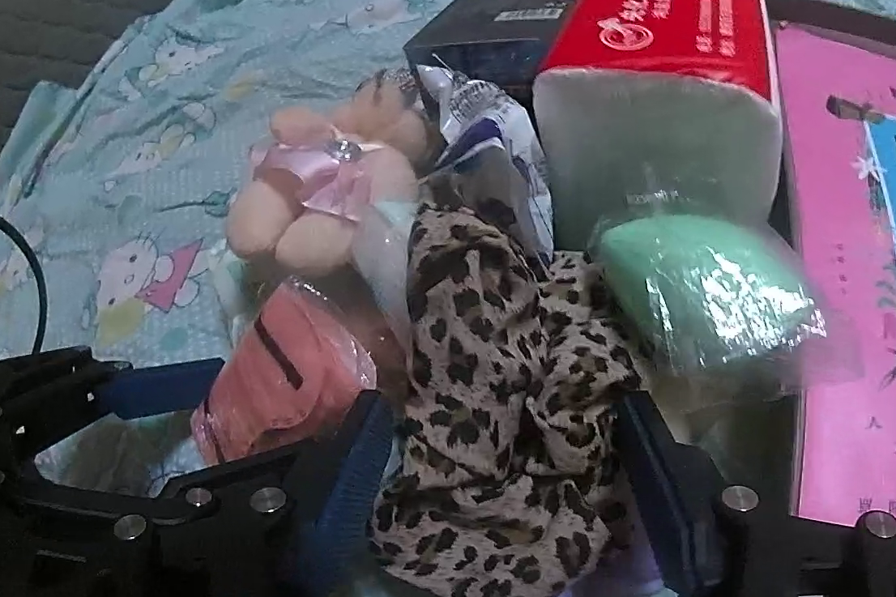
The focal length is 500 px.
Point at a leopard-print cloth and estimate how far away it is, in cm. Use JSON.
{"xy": [502, 508], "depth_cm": 10.2}
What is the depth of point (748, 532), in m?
0.06
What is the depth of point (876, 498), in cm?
11.8
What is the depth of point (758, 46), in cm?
12.8
